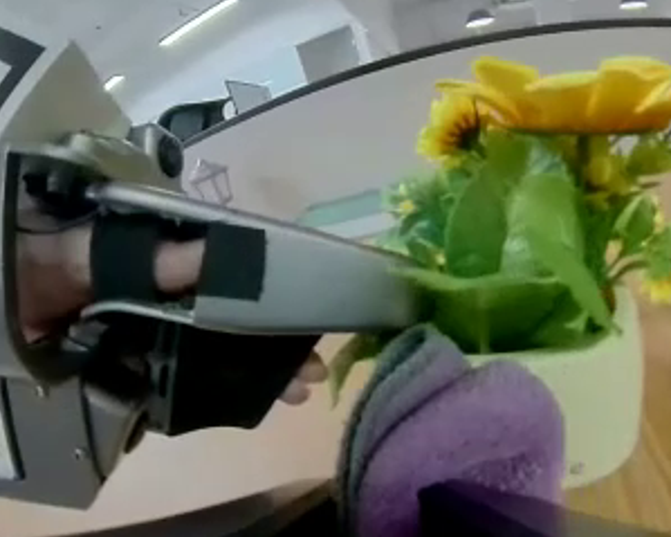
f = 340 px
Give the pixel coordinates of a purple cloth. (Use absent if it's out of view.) (x=445, y=416)
